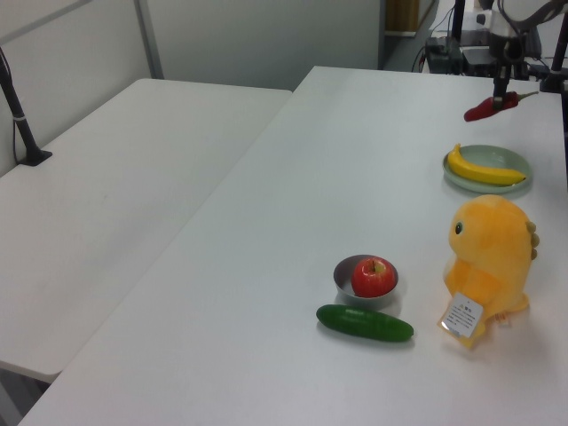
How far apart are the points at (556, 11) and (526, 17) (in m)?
0.067
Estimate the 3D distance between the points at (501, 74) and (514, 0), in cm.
21.5
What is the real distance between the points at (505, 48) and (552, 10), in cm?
19.6
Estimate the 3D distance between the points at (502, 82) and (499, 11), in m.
0.153
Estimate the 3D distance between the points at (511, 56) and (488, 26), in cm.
8.5
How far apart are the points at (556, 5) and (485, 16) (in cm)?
24.0
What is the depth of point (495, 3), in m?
1.172
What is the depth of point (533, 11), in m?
1.018
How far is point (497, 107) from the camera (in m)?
1.292
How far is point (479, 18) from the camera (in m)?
1.237
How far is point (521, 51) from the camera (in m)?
1.207
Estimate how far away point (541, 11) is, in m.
1.012
